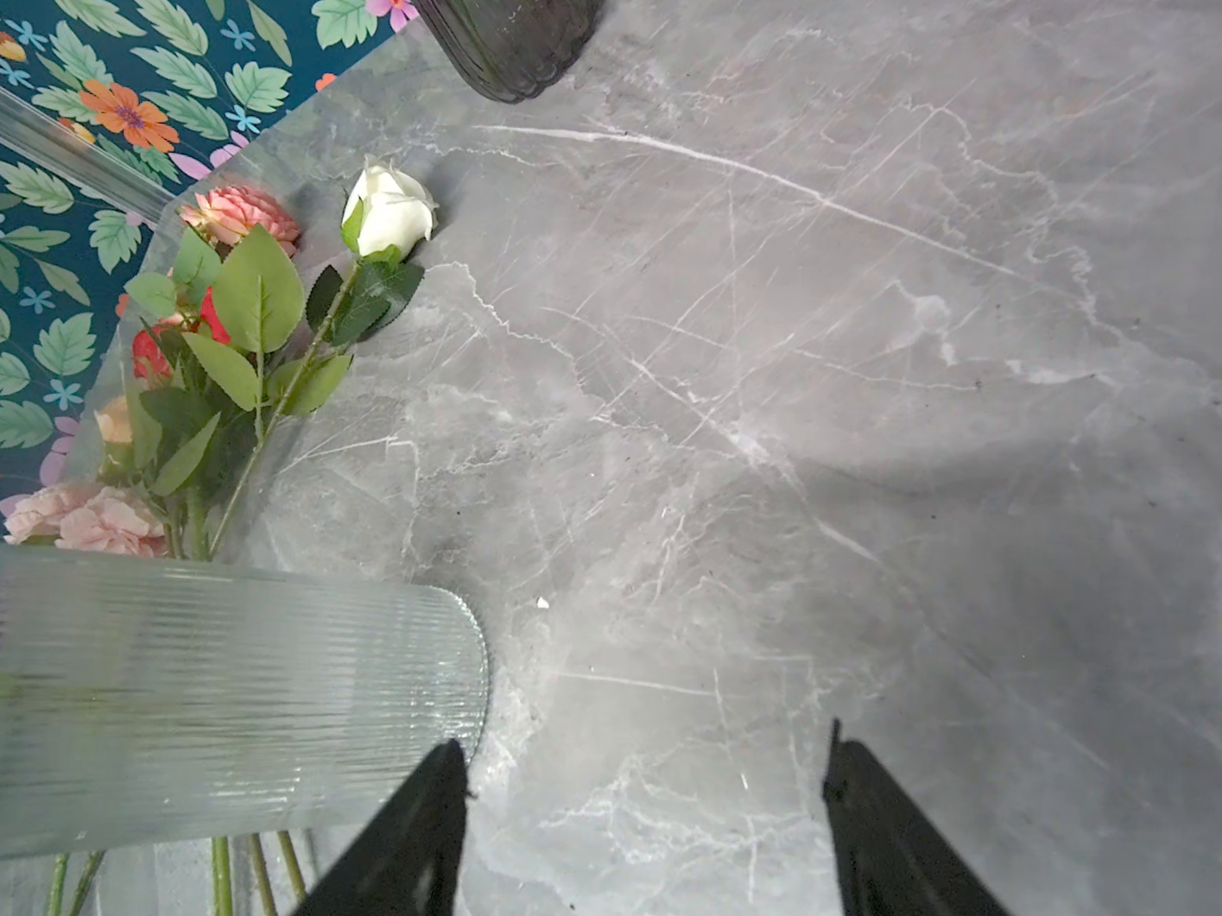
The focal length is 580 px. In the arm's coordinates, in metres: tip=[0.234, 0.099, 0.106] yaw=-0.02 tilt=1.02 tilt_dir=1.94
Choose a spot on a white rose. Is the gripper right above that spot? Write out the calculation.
White rose: pixel (399, 207)
Spot straight below the gripper: (813, 752)
Gap right in the image ≈ -0.199 m
Gap up in the image ≈ 0.270 m
Image right, in the arm's axes = (cos(yaw), sin(yaw)) = (cos(-0.02), sin(-0.02)) = (1.000, -0.020)
Image up, in the arm's axes = (-sin(yaw), cos(yaw)) = (0.020, 1.000)
Move = gap right · image right + gap up · image up = -0.199 · (1.000, -0.020) + 0.270 · (0.020, 1.000) = (-0.194, 0.274) m
New position = tip + move = (0.234, 0.099) + (-0.194, 0.274) = (0.040, 0.373) m
Length of the move = √((-0.194)² + 0.274²) = 0.336 m
Lined up (within 0.02 m)? 0.336 ≥ 0.02, so no
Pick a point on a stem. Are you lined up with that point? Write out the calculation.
Stem: pixel (267, 894)
Spot straight below the gripper: (813, 752)
Gap right in the image ≈ -0.252 m
Gap up in the image ≈ -0.056 m
Image right, in the arm's axes = (cos(yaw), sin(yaw)) = (cos(-0.02), sin(-0.02)) = (1.000, -0.020)
Image up, in the arm's axes = (-sin(yaw), cos(yaw)) = (0.020, 1.000)
Move = gap right · image right + gap up · image up = -0.252 · (1.000, -0.020) + (-0.056) · (0.020, 1.000) = (-0.253, -0.051) m
New position = tip + move = (0.234, 0.099) + (-0.253, -0.051) = (-0.019, 0.048) m
Length of the move = √((-0.253)² + (-0.051)²) = 0.258 m
Lined up (within 0.02 m)? 0.258 ≥ 0.02, so no
